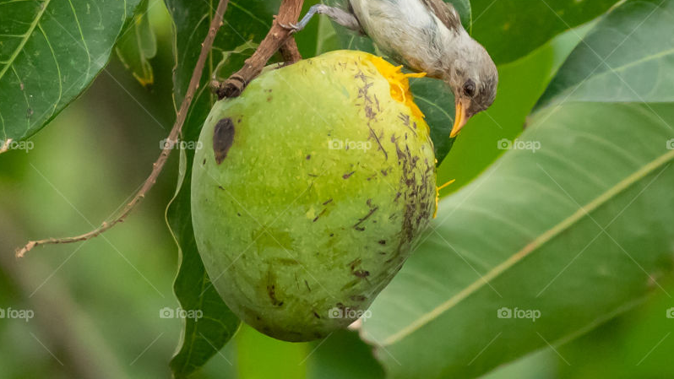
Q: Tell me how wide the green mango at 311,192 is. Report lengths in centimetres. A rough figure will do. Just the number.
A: 8
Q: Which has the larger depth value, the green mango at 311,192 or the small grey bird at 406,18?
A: small grey bird
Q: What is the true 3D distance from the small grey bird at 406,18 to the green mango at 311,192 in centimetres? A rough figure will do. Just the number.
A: 10
